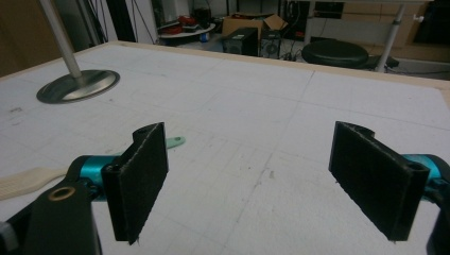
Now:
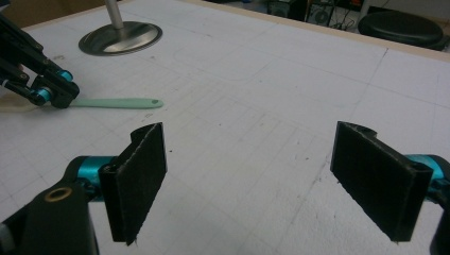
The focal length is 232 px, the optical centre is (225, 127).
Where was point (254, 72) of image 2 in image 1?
[203, 103]
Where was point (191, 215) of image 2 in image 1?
[150, 230]
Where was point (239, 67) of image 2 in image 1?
[190, 100]
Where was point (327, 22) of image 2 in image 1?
[277, 53]
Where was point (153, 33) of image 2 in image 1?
[111, 78]
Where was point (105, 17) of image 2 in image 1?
[63, 68]
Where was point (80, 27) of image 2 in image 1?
[38, 79]
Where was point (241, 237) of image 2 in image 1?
[194, 241]
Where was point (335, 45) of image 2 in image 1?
[272, 72]
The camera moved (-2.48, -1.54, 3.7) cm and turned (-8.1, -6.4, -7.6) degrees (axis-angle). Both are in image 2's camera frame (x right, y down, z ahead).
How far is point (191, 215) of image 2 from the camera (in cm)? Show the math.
In image 1: (150, 230)
Lens distortion: small
With the camera's turn undone = (150, 230) rotated by (8.1, 6.4, 7.6) degrees = (171, 182)
Parallax in y = 182 - 215 = -33 px
Pixels from centre = 182 - 127 = 55 px
Depth = (focal length * move down - pixels from centre * move ahead) / parallax = (232 * (-1.54) - 55 * 3.7) / (-33) = (-357.28 - 203.5) / (-33) = -560.78 / (-33) = 17.0 cm
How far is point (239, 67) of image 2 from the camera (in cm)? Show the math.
In image 1: (190, 100)
Lens distortion: small
With the camera's turn undone = (190, 100) rotated by (8.1, 6.4, 7.6) degrees = (222, 64)
Parallax in x = 222 - 239 = -17 px
Pixels from centre = 222 - 225 = -3 px
Depth = (focal length * move right - pixels from centre * move ahead) / parallax = (232 * (-2.48) - (-3) * 3.7) / (-17) = (-575.36 - (-11.1)) / (-17) = -564.26 / (-17) = 33.2 cm
